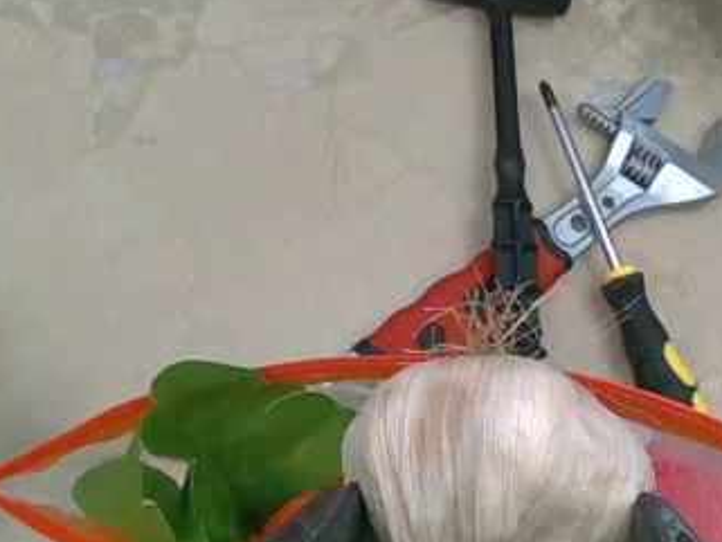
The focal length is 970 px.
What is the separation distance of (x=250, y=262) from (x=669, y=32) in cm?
25.8

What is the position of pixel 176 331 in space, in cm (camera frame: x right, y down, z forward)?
(-7.4, 2.6, 42.1)

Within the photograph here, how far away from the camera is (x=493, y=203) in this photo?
1.449ft

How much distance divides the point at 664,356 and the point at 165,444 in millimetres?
294

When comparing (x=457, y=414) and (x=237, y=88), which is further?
(x=237, y=88)

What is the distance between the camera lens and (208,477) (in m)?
0.198

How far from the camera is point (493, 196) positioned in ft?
1.530

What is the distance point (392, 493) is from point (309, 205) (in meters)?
0.319

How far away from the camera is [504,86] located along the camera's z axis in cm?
46.1

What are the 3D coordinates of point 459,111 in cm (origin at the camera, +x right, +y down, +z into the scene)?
(4.9, -7.7, 47.5)

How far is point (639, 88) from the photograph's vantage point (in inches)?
19.18

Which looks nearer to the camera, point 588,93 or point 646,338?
point 646,338

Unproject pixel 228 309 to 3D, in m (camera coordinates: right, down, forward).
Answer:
(-0.054, 0.017, 0.427)

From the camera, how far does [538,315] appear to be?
0.427m

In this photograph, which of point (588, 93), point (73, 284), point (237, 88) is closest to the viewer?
point (73, 284)

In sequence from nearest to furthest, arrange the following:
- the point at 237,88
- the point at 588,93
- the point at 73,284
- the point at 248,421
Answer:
the point at 248,421, the point at 73,284, the point at 237,88, the point at 588,93

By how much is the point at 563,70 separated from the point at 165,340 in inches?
9.29

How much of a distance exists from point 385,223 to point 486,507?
327mm

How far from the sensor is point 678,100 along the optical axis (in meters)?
0.503

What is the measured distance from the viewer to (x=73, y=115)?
43.8cm

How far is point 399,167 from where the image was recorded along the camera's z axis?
0.461m

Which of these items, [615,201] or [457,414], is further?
[615,201]

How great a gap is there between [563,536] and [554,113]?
363 mm
